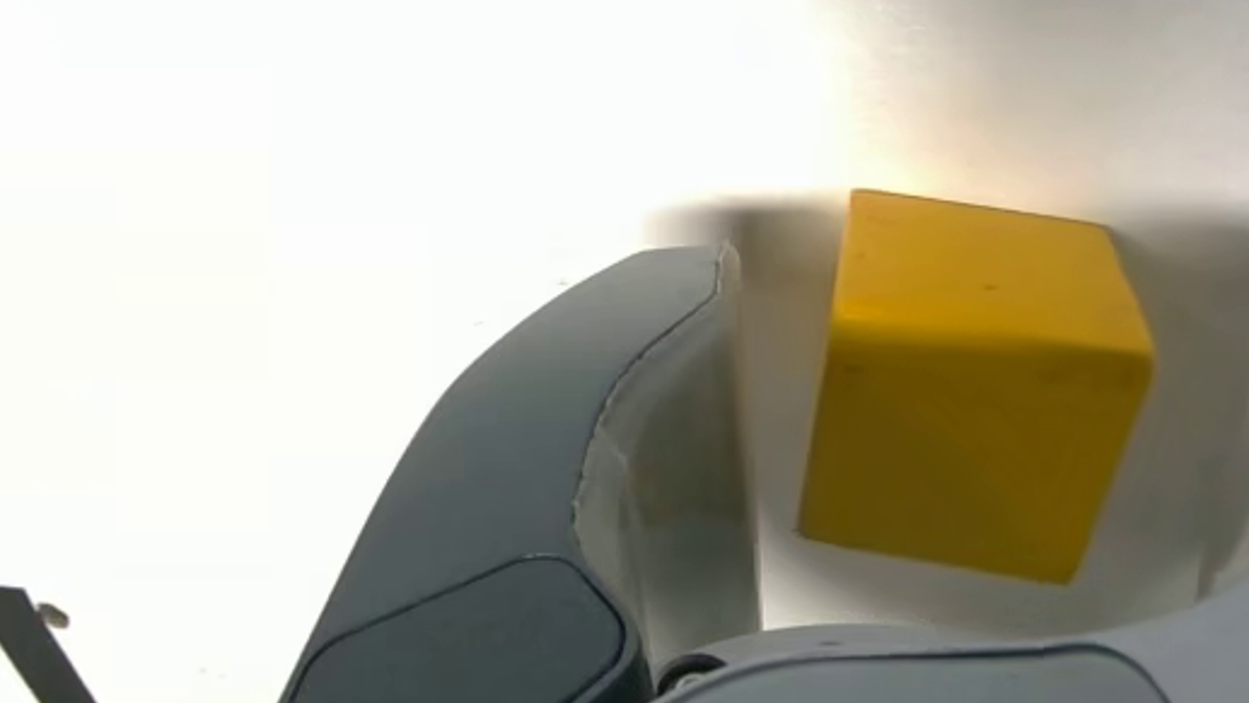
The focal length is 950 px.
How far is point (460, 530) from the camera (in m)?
0.08
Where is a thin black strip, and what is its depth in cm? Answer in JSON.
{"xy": [6, 612], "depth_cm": 24.8}
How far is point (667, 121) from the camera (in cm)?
15.0
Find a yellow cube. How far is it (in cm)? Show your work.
Position in the image: (989, 351)
Edges: (827, 364), (1135, 413)
Size in the image = sqrt((1135 - 827)^2 + (413 - 364)^2) = 312 px
Actual size: about 3.8 cm
Depth = focal length * actual size / size in the image = 950 * 3.8 / 312 = 11.6 cm
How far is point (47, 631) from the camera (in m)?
0.25
